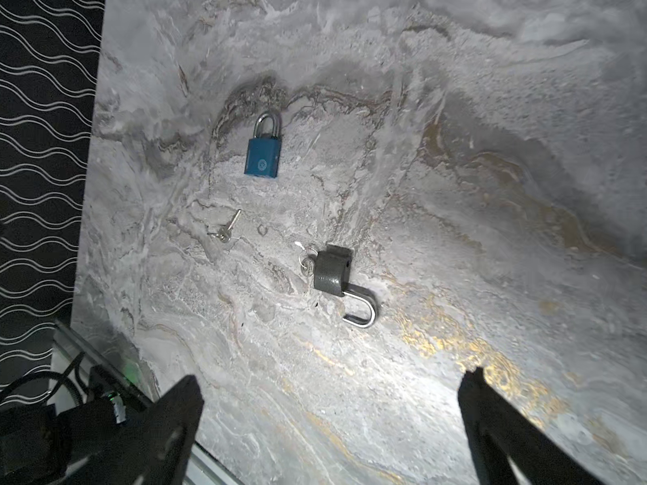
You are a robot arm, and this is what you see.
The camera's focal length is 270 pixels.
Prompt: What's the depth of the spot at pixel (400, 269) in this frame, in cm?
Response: 20.8

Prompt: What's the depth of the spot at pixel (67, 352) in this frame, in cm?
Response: 53.2

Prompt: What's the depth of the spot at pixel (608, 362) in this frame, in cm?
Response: 14.6

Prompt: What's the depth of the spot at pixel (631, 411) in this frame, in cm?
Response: 14.2

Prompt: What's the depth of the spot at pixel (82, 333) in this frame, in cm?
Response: 51.1

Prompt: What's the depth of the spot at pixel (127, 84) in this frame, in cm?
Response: 44.8

